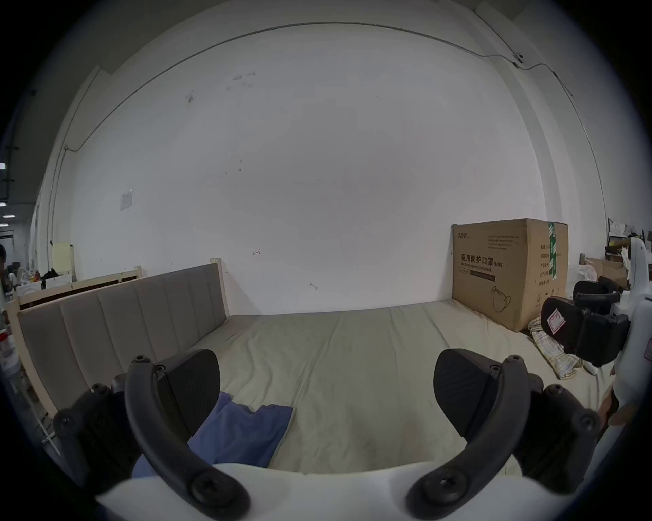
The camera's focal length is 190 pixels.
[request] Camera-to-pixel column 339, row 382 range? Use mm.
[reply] 509
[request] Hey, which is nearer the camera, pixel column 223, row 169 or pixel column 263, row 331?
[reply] pixel column 263, row 331
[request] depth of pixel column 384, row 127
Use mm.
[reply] 1016
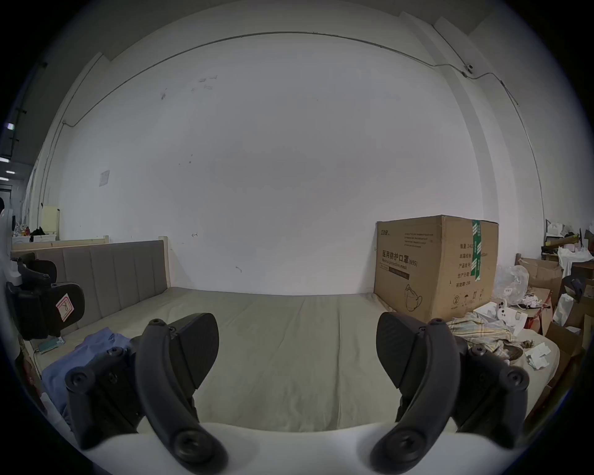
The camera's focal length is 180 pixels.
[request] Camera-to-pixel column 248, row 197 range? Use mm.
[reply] 1099
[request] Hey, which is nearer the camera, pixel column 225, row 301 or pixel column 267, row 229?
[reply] pixel column 225, row 301
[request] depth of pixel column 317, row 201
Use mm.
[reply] 1104
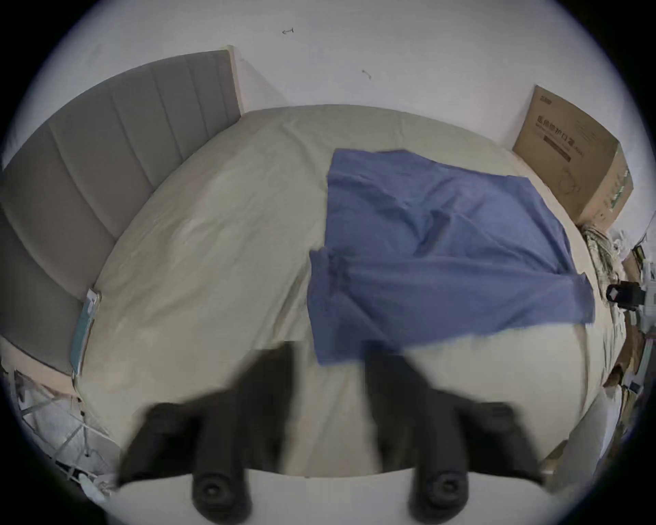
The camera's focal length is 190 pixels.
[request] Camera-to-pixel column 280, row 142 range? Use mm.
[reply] 415
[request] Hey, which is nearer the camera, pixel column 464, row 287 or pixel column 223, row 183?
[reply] pixel column 464, row 287
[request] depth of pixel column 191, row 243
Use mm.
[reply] 239
